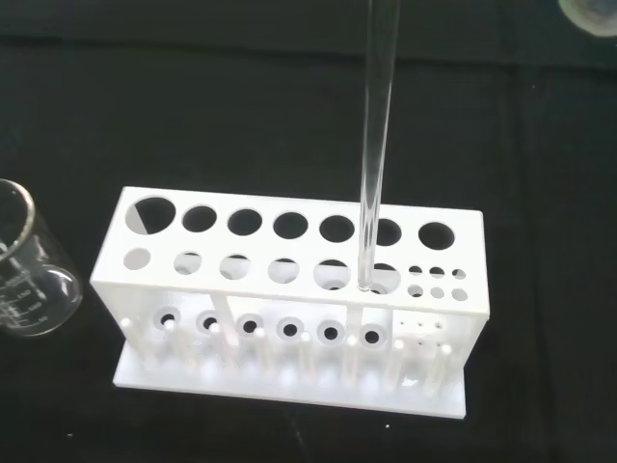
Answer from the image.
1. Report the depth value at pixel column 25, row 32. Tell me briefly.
Relative to the camera, pixel column 25, row 32 sits at a depth of 61.2 cm.
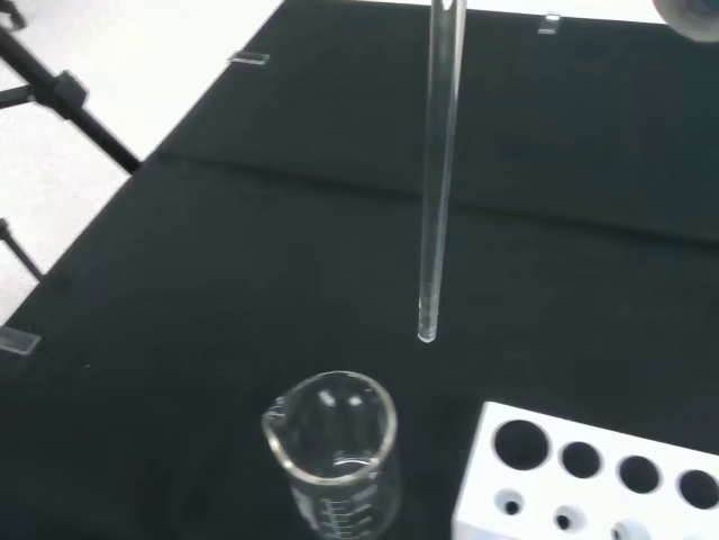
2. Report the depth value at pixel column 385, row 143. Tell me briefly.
Relative to the camera, pixel column 385, row 143 sits at a depth of 69.6 cm.
